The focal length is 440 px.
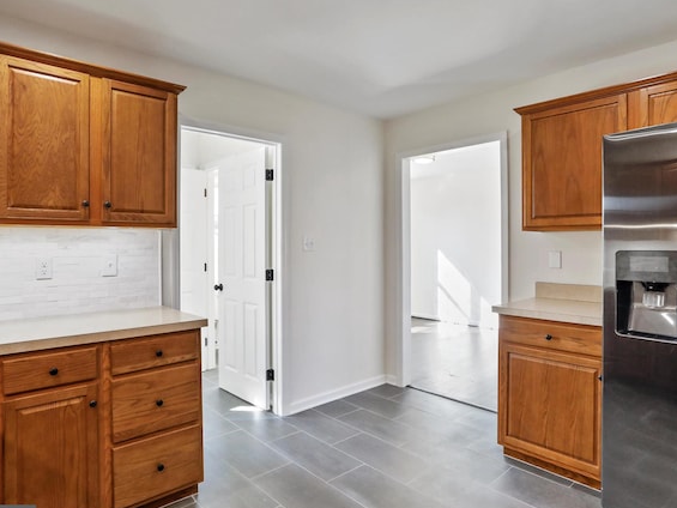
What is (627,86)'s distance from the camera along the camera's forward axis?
2418mm

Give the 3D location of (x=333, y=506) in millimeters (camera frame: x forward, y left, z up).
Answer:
(2192, 26, -1249)

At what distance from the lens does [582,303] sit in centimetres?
279

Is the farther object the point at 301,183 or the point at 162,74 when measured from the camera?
the point at 301,183

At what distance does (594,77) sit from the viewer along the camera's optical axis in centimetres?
283

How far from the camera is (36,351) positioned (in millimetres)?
1751

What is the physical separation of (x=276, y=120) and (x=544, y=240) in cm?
209

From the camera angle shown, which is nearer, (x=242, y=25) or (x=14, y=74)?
(x=14, y=74)

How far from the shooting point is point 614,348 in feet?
6.75

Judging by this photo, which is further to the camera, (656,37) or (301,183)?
(301,183)

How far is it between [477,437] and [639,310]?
143 cm

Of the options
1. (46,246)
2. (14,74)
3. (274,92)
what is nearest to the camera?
(14,74)

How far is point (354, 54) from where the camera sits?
2.68 meters

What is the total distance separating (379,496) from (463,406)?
4.91 feet

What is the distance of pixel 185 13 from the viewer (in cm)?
216

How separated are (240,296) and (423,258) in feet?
15.2

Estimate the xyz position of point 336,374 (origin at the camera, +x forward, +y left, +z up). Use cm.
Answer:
(372, 2, -101)

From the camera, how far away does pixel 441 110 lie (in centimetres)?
365

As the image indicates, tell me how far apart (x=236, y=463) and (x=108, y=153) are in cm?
188

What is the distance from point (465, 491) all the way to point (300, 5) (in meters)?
2.60

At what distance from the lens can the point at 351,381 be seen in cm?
384

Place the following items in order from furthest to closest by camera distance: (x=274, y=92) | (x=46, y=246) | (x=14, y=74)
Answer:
(x=274, y=92)
(x=46, y=246)
(x=14, y=74)

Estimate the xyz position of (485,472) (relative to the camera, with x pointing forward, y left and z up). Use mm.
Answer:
(2522, -830, -1234)
